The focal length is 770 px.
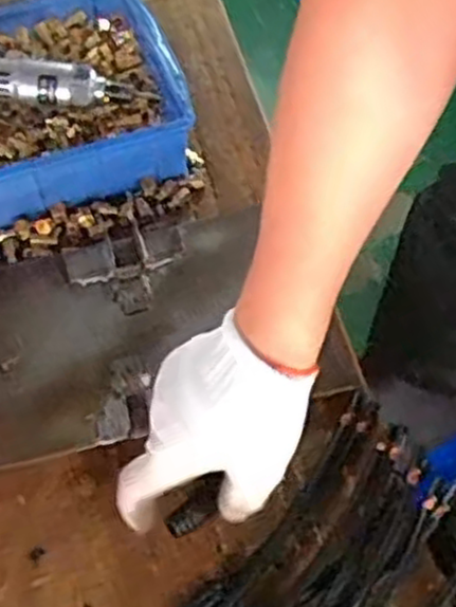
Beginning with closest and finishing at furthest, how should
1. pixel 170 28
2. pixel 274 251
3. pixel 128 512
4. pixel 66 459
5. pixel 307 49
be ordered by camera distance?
pixel 307 49
pixel 274 251
pixel 128 512
pixel 66 459
pixel 170 28

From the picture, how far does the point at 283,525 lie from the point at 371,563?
0.063 metres

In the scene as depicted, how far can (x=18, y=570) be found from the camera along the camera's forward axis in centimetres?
54.1

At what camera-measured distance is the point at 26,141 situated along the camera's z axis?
0.685 m

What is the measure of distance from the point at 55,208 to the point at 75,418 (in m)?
0.192

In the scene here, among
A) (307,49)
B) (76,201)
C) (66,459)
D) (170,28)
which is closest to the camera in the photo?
(307,49)

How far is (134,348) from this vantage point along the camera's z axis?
0.609 meters

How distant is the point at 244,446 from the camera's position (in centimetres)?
48.1

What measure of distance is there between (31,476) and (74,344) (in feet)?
0.346

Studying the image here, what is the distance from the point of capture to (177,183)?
0.696m

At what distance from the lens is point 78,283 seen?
635 mm

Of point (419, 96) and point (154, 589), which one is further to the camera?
point (154, 589)

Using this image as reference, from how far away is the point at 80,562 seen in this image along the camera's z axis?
54.6 cm

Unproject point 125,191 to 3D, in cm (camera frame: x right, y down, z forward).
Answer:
(-9.4, -10.2, 69.3)

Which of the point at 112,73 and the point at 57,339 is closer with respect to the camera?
the point at 57,339

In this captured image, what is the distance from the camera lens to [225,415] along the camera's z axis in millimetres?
474

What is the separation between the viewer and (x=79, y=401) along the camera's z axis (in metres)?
0.589

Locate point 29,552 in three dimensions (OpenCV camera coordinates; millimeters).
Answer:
(-140, 174, 545)

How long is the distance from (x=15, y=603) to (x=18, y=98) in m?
0.409

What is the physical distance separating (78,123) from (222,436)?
340mm

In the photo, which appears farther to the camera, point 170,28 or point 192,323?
point 170,28

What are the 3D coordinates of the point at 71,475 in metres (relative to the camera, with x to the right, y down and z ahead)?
(-0.115, 0.125, 0.568)

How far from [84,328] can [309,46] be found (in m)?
0.318
